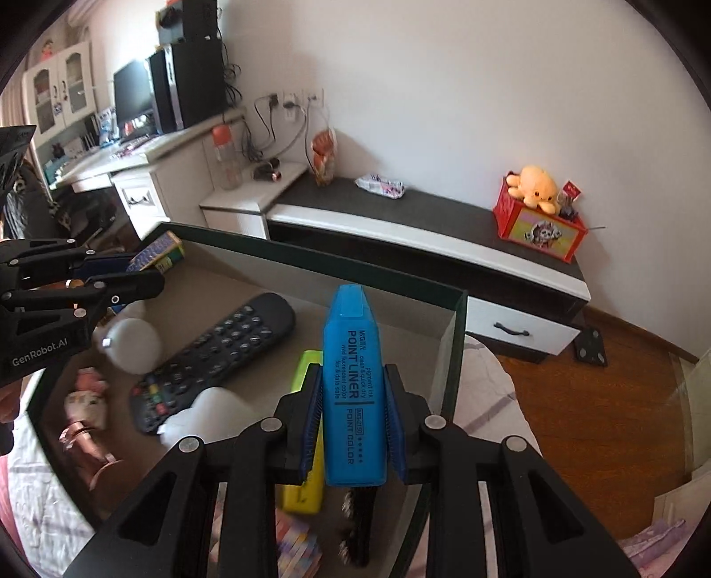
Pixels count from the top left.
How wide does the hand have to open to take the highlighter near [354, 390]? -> 24 mm
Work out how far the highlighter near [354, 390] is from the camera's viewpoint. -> 102 mm
